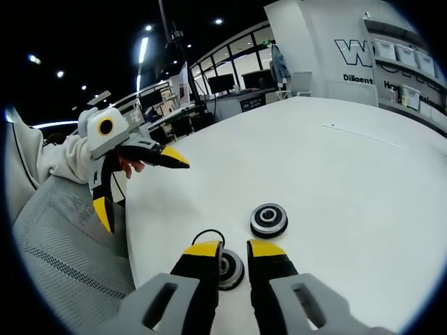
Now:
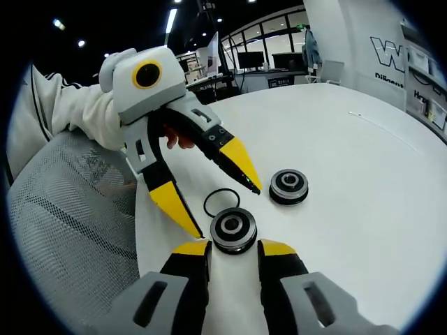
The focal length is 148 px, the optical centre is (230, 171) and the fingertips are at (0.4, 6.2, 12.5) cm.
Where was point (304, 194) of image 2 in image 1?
[284, 225]
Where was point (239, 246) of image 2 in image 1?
[229, 283]
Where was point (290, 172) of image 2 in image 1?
[267, 207]
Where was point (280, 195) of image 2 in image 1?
[261, 232]
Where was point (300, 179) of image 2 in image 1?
[278, 211]
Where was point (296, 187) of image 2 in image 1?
[275, 221]
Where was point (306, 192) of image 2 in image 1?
[285, 223]
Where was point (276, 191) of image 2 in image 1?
[257, 228]
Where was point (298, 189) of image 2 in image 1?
[277, 222]
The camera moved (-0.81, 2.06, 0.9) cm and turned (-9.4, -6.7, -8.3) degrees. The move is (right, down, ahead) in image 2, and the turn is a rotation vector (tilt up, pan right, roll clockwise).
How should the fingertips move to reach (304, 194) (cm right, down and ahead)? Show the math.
In image 1: (284, 225)
Lens distortion: too large to triangulate
Estimated depth ≈ 13.6 cm
Right of the camera ≈ 7.5 cm
Down from the camera ≈ 2.3 cm
From the fingertips = (right, down, depth) - fingertips = (7.5, 2.3, 13.6) - (0.4, 6.2, 12.5) = (7.1, -3.9, 1.1) cm
Would closing now pinch that exact spot? no
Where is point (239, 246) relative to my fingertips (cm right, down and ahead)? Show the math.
In image 1: (229, 283)
Lens distortion: too large to triangulate
Estimated depth ≈ 10.9 cm
Right of the camera ≈ 0.7 cm
Down from the camera ≈ 6.1 cm
From the fingertips = (right, down, depth) - fingertips = (0.7, 6.1, 10.9) - (0.4, 6.2, 12.5) = (0.3, -0.1, -1.6) cm
Would closing now pinch that exact spot? yes
